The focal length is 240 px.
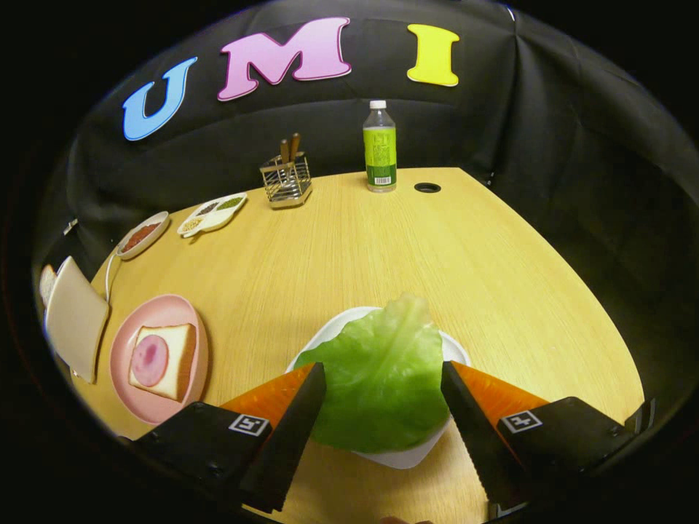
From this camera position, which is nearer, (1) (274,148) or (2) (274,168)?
(2) (274,168)

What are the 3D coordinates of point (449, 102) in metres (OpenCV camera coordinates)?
(0.276, -0.574, 0.525)

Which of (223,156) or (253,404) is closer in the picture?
(253,404)

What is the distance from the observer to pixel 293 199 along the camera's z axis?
0.461 meters

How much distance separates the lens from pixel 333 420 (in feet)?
0.384

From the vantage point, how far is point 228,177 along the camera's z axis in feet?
2.048

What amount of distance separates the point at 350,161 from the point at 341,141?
76mm

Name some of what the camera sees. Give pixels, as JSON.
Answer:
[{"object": "leafy greens", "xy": [380, 378]}, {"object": "white tray", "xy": [402, 457]}]

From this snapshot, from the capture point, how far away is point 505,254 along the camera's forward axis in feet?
0.910

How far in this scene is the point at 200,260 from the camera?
0.376 meters

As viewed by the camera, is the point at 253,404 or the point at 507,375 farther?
the point at 507,375

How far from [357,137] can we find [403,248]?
0.480 m

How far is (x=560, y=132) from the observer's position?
39.4cm

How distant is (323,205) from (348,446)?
1.477 ft

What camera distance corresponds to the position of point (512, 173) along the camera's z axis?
0.649 metres

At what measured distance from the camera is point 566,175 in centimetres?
44.8

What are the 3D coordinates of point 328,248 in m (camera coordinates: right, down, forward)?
(-0.031, -0.022, 0.343)

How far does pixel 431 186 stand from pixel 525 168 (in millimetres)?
452
